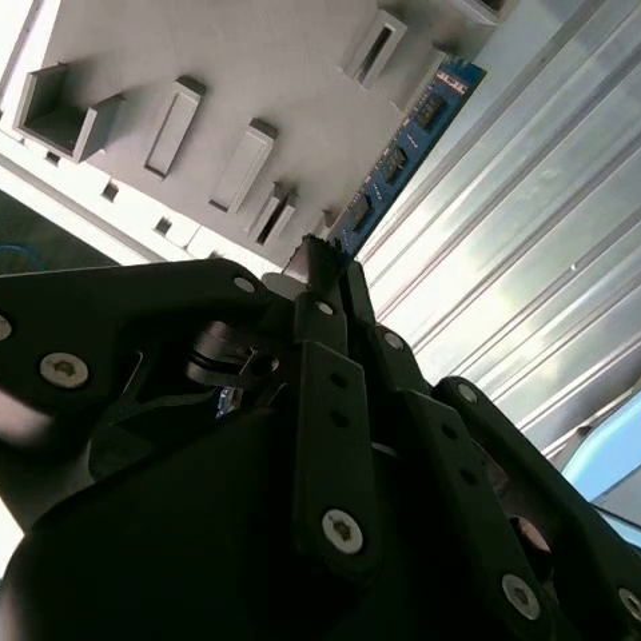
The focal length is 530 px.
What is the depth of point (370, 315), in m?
0.141
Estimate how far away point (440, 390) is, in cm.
12.5
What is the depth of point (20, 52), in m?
0.302
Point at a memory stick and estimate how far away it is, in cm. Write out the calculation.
Position in the image: (410, 148)
Edges: (339, 245), (468, 61)
Apparent size = sqrt((468 - 339)**2 + (245 - 61)**2) = 225 px
Actual size ~ 5.9 cm
Depth = focal length * actual size / apparent size = 530 * 5.9 / 225 = 13.9 cm
